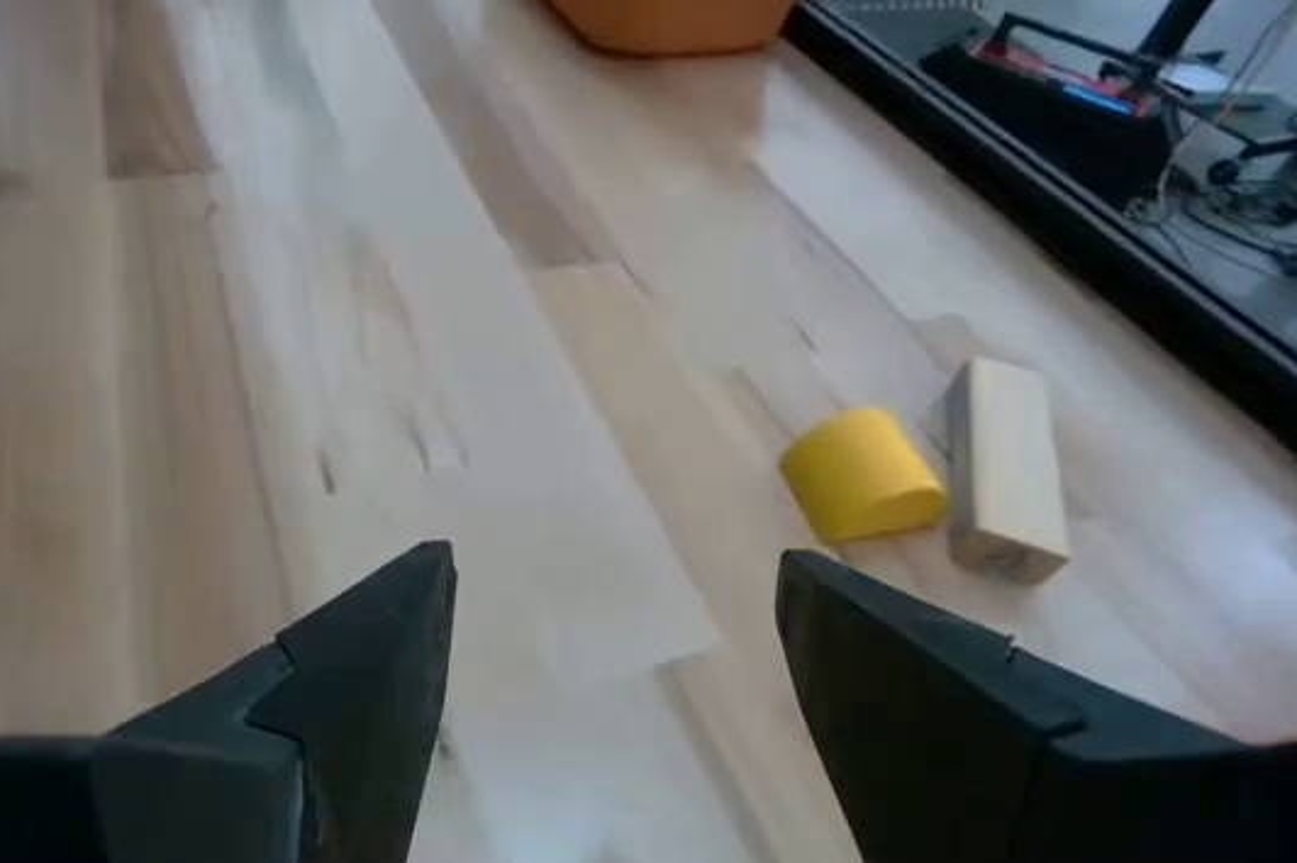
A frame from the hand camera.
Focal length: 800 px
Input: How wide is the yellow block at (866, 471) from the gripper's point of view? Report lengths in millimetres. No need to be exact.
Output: 35 mm
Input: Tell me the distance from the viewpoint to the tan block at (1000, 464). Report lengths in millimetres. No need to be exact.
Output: 224 mm
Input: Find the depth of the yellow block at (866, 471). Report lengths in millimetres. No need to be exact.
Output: 213 mm
